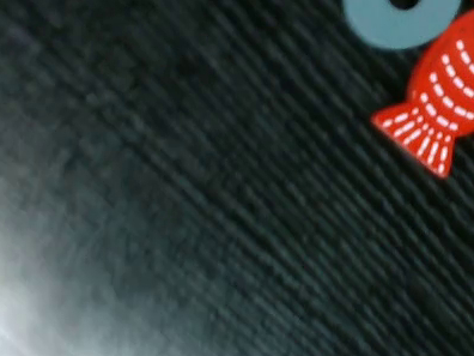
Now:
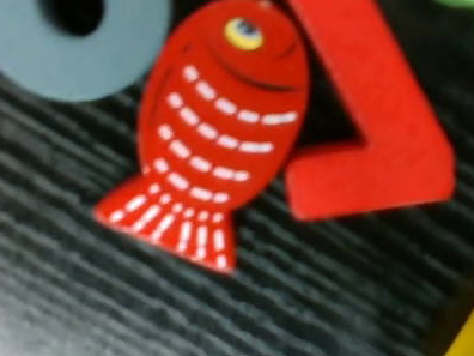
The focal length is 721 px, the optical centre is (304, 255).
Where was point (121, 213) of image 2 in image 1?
[390, 122]
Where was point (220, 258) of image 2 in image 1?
[441, 166]
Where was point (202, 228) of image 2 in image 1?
[436, 143]
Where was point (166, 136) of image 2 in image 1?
[433, 79]
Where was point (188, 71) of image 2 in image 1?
[458, 43]
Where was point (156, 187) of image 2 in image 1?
[416, 110]
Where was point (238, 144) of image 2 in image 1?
out of view
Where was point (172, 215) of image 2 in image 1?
[421, 130]
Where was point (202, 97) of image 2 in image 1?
[462, 61]
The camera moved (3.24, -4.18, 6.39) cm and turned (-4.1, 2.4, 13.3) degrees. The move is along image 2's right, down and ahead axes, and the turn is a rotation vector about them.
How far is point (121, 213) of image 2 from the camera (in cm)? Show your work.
Match in image 1: (390, 122)
Lens distortion: small
Without the rotation = (390, 122) rotated by (4.1, -2.4, -13.3) degrees = (322, 56)
Disparity in x = 322 - 121 = 201 px
Pixels from centre = 322 - 304 = 18 px
Depth = (focal length × move right - pixels from centre × move ahead) / disparity = (721 × 3.24 - 18 × 6.39) / 201 = (2336.04 - 115.02) / 201 = 2221.02 / 201 = 11.0 cm
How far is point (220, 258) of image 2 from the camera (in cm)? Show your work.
Match in image 1: (441, 166)
Lens distortion: small
Without the rotation = (441, 166) rotated by (4.1, -2.4, -13.3) degrees = (382, 88)
Disparity in y = 88 - 258 = -170 px
Pixels from centre = 88 - 255 = -167 px
Depth = (focal length × move down - pixels from centre × move ahead) / disparity = (721 × (-4.18) - (-167) × 6.39) / (-170) = (-3013.78 - (-1067.13)) / (-170) = -1946.65 / (-170) = 11.5 cm
